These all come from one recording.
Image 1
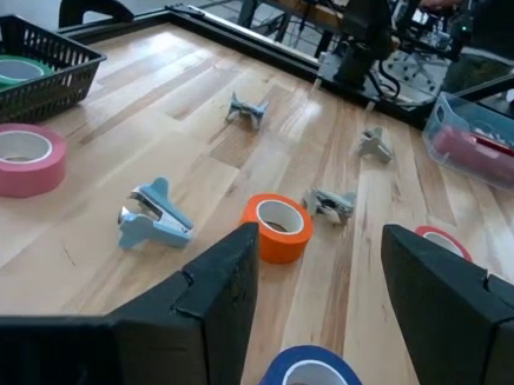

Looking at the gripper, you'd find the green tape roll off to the left in this shot.
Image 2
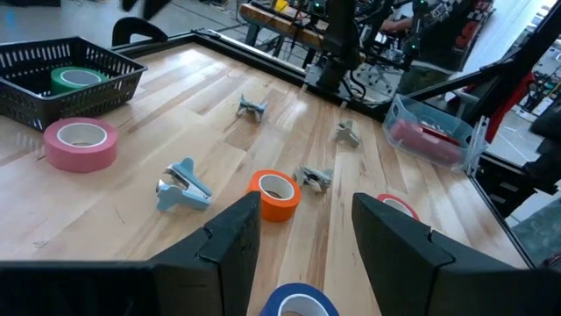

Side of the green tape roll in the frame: left.
